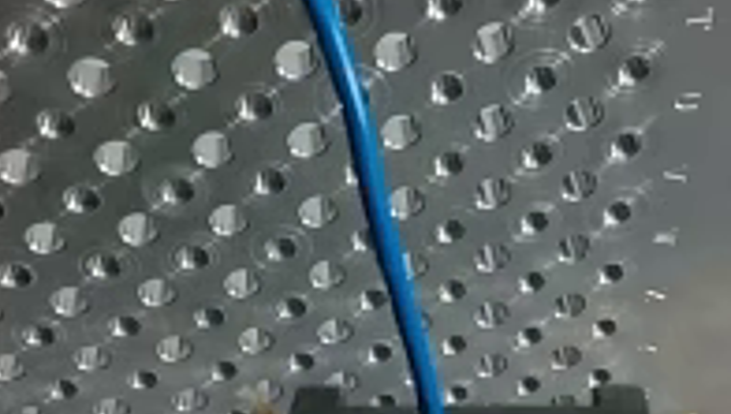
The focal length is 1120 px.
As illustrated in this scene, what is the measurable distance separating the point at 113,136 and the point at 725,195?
0.462 feet

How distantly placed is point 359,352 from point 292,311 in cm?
2.3

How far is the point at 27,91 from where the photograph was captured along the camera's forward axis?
0.767 feet

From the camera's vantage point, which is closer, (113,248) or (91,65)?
(91,65)

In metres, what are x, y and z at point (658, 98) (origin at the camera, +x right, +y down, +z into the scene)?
(0.064, -0.024, 0.245)

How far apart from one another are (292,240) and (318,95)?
0.041 meters

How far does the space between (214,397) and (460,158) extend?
98 mm

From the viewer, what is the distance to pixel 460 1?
22.7cm

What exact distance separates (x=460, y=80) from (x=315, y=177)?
0.131 ft

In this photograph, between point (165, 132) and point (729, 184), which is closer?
point (165, 132)

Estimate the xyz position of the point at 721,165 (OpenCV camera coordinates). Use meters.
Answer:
(0.083, -0.010, 0.259)

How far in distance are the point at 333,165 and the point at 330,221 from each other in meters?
0.016

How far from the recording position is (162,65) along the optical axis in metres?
0.232

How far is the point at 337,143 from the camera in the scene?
0.812 ft

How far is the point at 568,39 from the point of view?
23.4 cm

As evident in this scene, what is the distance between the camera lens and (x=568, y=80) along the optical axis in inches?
9.46

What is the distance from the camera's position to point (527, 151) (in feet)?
0.829

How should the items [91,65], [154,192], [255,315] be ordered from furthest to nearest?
[255,315] > [154,192] > [91,65]

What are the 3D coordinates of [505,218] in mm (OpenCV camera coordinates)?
(33, 3, 264)

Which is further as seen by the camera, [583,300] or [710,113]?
[583,300]

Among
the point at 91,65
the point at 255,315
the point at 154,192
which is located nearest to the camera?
the point at 91,65

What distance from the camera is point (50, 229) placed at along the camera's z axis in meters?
0.259

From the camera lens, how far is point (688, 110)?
248 millimetres
